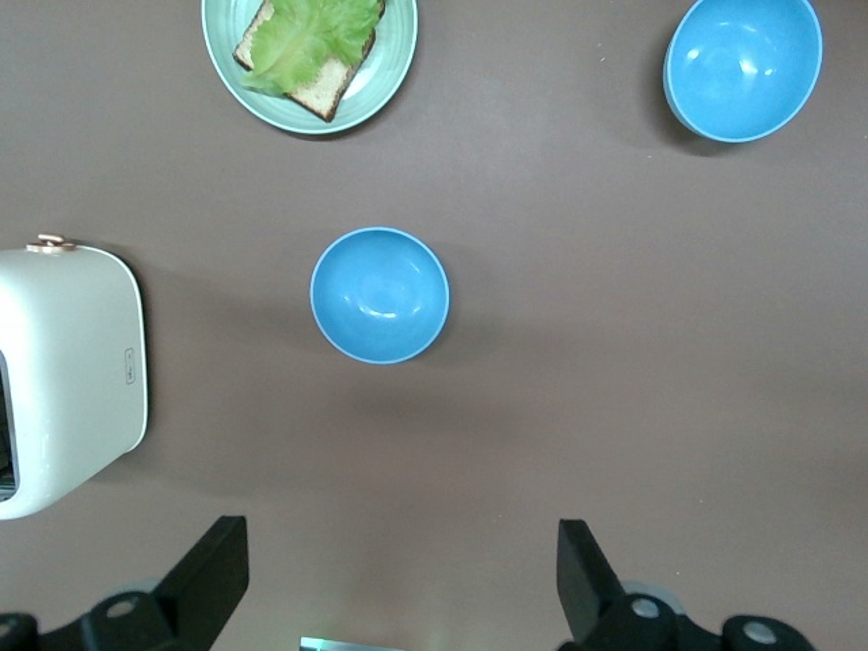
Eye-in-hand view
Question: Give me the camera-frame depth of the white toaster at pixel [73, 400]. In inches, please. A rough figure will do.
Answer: 18 inches

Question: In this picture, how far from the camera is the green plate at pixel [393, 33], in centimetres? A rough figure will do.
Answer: 50 centimetres

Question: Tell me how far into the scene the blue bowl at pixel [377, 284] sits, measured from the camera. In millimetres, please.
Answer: 556 millimetres

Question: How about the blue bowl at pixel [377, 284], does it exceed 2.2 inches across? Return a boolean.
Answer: true

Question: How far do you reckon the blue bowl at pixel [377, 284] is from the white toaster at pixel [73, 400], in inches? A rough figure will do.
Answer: 12 inches

